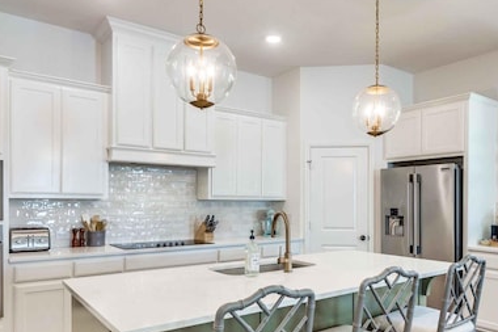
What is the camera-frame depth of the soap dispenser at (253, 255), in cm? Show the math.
Edge pixels: (253, 230), (250, 275)
Physical size parallel to the image plane ≈ 25.7 cm
Size in pixels = √((253 − 250)² + (275 − 230)²) = 45 px
Focal length ≈ 410 px
Distance from the camera = focal length × physical size / size in pixels = 410 × 25.7 / 45 = 234.2 cm
